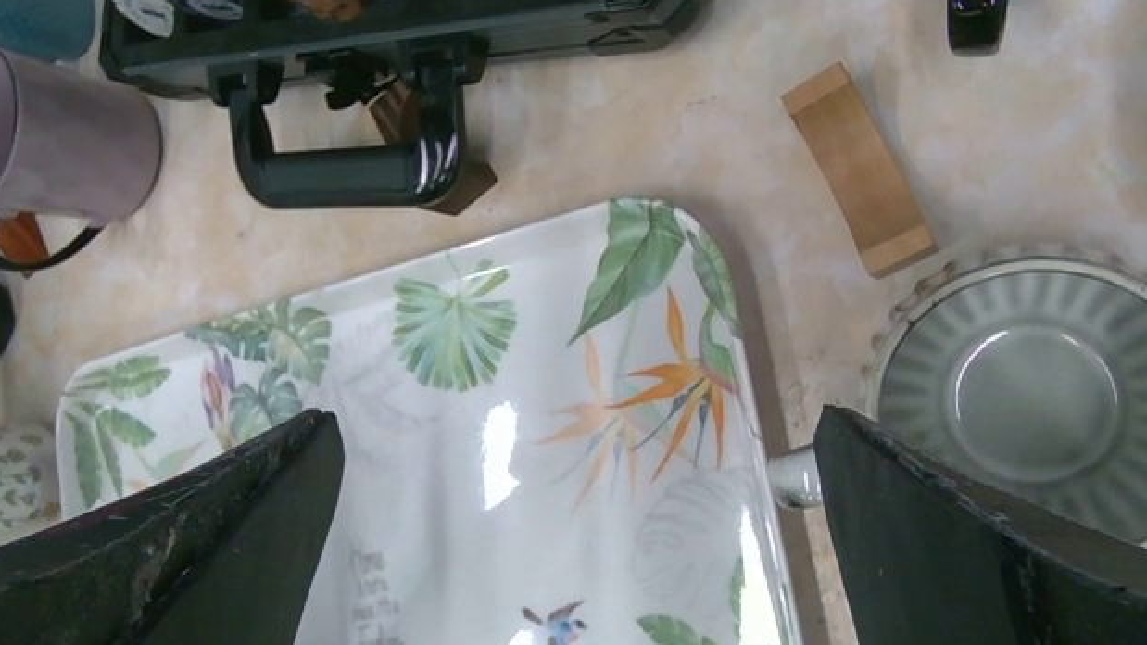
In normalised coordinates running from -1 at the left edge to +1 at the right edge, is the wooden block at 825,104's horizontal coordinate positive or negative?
positive
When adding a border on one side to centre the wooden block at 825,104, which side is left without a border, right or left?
left
